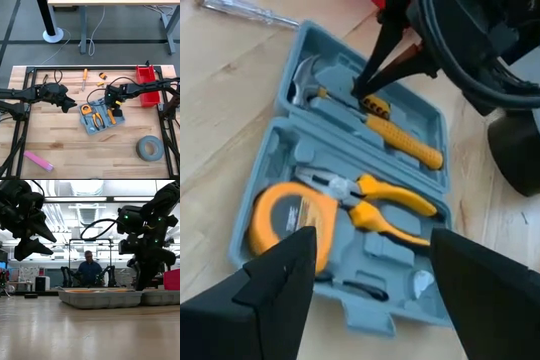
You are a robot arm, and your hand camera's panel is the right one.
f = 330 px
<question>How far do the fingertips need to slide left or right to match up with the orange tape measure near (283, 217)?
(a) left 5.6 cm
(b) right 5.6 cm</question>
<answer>(a)</answer>
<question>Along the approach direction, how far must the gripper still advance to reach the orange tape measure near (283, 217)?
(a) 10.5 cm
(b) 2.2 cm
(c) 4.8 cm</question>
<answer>(a)</answer>
